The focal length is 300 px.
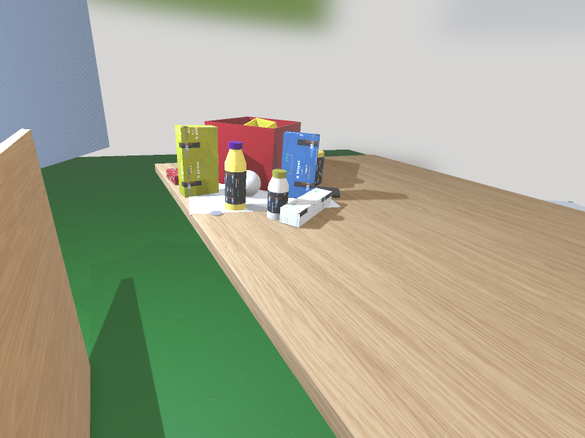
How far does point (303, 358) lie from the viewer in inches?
12.26

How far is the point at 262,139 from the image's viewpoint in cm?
78.4

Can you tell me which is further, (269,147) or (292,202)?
(269,147)

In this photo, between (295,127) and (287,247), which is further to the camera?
(295,127)

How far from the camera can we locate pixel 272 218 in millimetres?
650

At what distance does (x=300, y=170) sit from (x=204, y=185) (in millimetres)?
249

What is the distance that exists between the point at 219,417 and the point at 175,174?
2.799 feet

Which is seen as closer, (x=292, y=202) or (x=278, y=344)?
(x=278, y=344)

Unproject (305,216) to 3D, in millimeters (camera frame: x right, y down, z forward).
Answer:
(27, -5, 636)

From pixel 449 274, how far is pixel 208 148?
585 mm

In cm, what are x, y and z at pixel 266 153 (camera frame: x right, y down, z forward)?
(-6.9, -17.5, 79.6)

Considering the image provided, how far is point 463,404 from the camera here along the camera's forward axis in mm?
278

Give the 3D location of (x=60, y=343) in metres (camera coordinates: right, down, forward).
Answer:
(-0.604, 0.324, 0.774)

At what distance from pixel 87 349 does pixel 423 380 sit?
1445 mm

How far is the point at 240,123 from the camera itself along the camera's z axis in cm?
102.2

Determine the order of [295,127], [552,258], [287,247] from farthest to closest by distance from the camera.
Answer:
[295,127]
[552,258]
[287,247]

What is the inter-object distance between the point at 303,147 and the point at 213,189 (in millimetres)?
256

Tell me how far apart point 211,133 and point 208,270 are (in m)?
1.320

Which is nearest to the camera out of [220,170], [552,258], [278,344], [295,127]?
[278,344]

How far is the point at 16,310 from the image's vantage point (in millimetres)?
513

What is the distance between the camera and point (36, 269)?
0.674m

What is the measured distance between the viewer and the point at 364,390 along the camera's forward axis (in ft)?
0.929

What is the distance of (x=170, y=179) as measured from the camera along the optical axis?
85.4 centimetres
